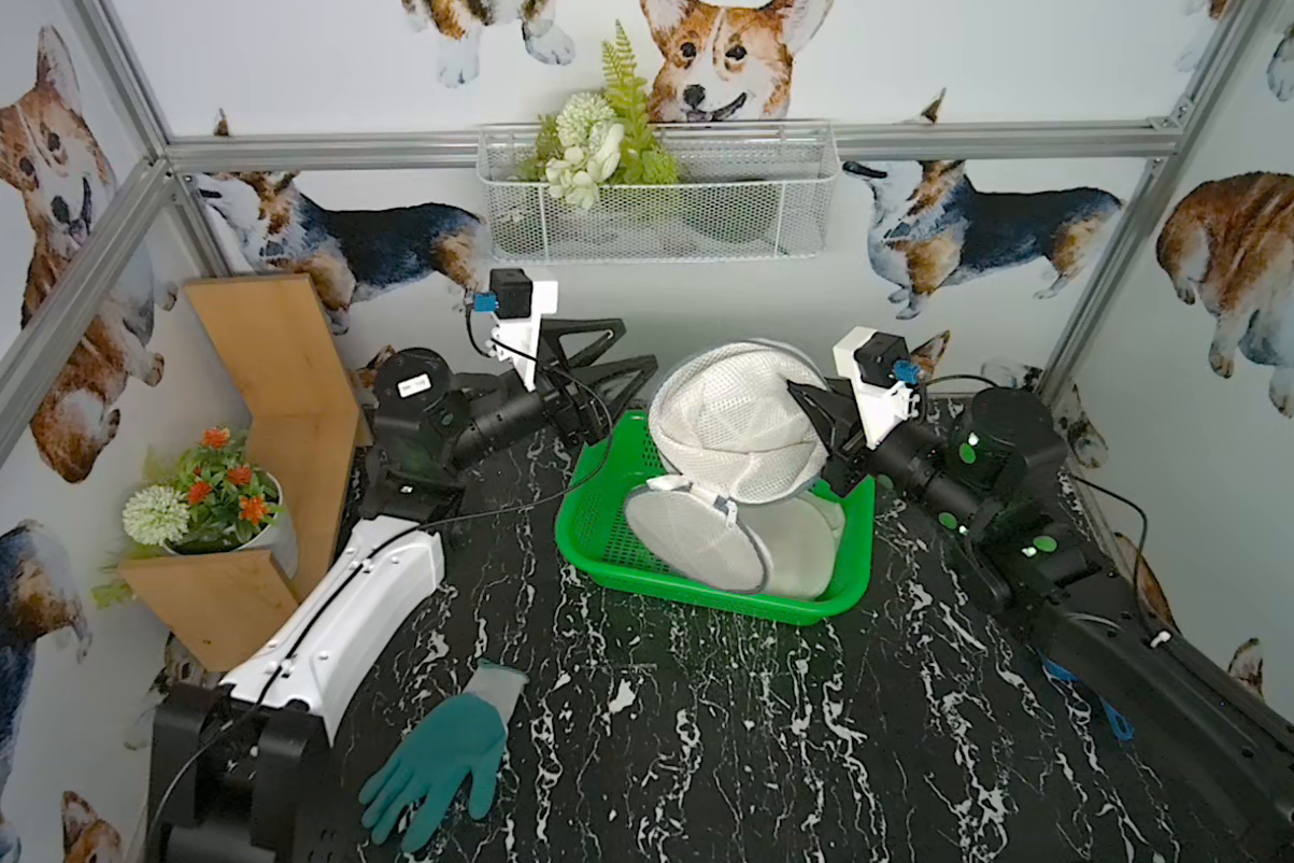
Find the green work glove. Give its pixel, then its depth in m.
(453, 737), 0.911 m
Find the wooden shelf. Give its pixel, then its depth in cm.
(281, 353), 105.0 cm
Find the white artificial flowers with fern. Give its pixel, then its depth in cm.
(593, 142), 80.6 cm
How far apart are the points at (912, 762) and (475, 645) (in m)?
0.523
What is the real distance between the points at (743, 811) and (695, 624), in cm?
22.7
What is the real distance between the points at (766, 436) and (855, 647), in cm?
39.3
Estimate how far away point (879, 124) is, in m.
0.955
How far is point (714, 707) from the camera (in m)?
0.928
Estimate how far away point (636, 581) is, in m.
0.922
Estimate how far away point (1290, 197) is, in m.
0.831
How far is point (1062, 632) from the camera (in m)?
0.539
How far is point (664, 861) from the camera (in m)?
0.824
